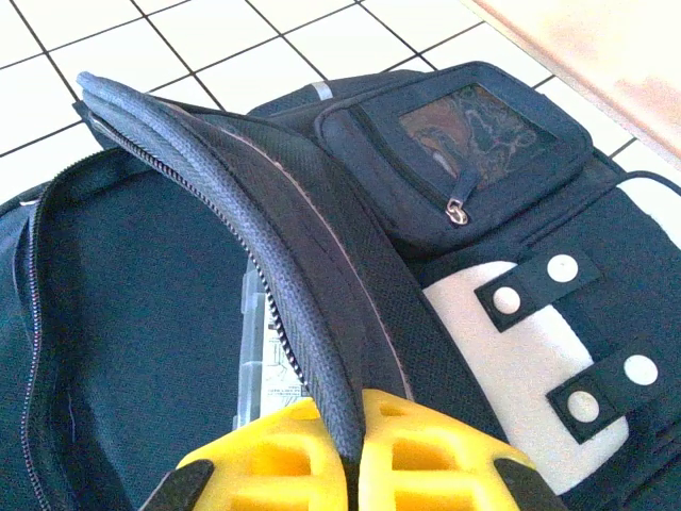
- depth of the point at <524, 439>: 20 cm.
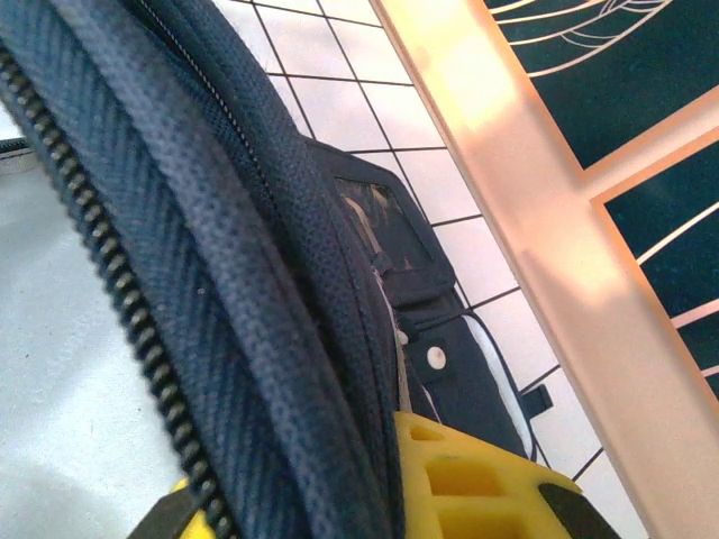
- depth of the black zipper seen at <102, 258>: 5 cm.
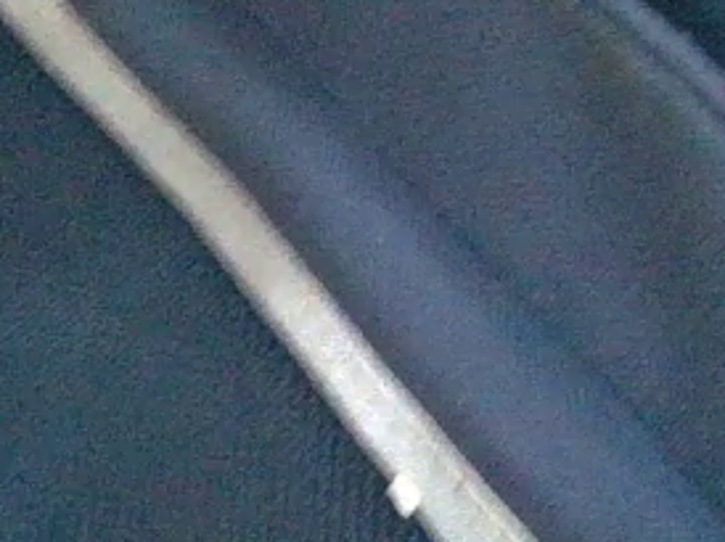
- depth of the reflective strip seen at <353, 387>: 14 cm.
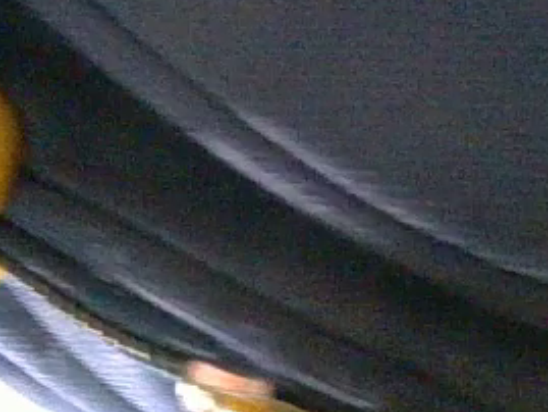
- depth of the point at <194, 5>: 7 cm.
